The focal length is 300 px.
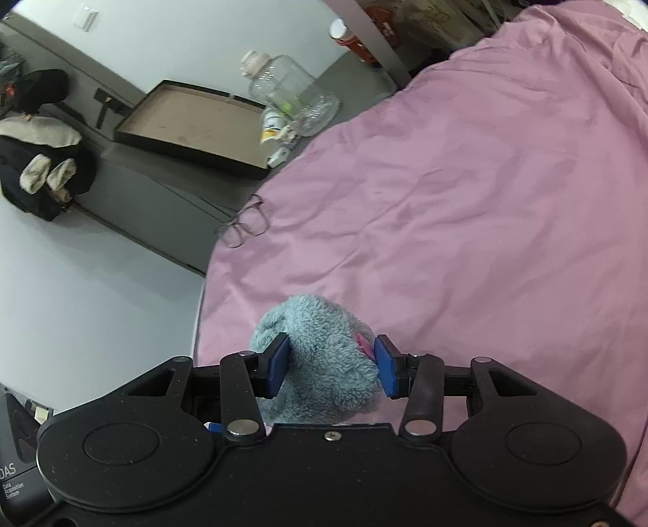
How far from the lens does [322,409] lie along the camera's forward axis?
4.95 inches

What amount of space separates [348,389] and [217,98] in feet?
3.181

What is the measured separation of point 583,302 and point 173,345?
5.067 ft

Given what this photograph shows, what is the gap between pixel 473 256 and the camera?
220mm

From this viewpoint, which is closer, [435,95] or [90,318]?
[435,95]

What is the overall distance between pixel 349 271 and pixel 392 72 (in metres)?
0.497

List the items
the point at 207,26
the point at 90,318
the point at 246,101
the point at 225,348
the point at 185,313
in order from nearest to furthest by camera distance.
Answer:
the point at 225,348, the point at 207,26, the point at 246,101, the point at 90,318, the point at 185,313

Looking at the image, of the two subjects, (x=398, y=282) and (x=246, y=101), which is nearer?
(x=398, y=282)

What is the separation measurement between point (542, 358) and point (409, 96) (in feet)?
1.173

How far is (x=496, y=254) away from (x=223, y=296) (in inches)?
16.22

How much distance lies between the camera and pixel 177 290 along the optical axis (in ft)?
4.780

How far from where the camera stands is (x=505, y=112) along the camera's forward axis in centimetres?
23.8

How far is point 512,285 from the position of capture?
0.615ft

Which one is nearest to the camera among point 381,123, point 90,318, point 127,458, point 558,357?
point 127,458

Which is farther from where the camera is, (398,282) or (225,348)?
(225,348)

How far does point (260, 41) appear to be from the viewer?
0.693 metres

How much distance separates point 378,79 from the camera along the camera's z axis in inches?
21.00

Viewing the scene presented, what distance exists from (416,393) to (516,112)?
289 mm

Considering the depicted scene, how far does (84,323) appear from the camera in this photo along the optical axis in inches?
38.79

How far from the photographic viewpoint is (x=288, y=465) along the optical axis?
0.047 m

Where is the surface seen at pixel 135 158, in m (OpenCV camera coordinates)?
(-0.458, -0.254, 0.566)

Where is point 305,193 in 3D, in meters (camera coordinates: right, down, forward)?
(-0.039, -0.107, 0.435)

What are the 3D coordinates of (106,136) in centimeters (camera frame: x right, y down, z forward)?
(-87.5, -50.6, 84.9)
